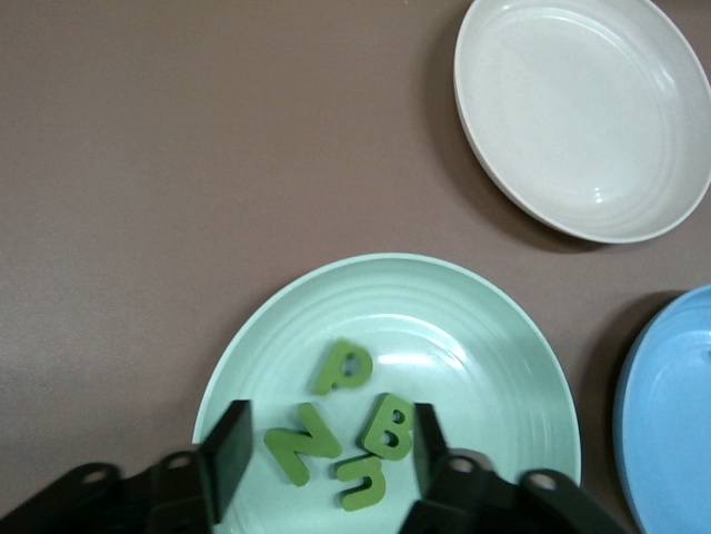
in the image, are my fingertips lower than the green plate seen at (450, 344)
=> Yes.
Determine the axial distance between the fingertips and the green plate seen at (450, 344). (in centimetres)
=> ~8.2 centimetres.
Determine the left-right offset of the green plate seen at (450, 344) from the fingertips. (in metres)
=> Right: 0.062 metres.
